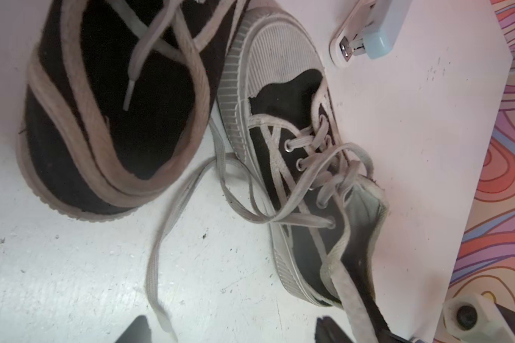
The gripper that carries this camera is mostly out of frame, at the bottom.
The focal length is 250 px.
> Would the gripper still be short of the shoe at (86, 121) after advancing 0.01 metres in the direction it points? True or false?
true
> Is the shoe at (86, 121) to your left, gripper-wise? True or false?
true
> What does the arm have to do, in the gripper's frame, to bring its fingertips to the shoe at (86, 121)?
left 0.052 metres, up 0.066 metres, forward 0.030 metres
